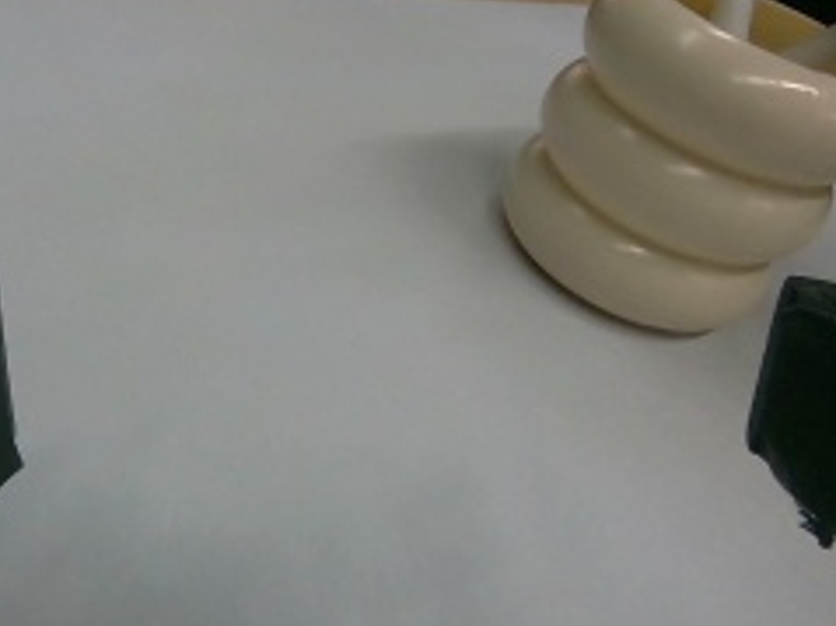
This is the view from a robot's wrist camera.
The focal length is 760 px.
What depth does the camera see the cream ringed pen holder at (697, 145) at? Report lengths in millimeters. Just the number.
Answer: 227
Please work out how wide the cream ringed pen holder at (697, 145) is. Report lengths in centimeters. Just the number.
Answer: 9.6
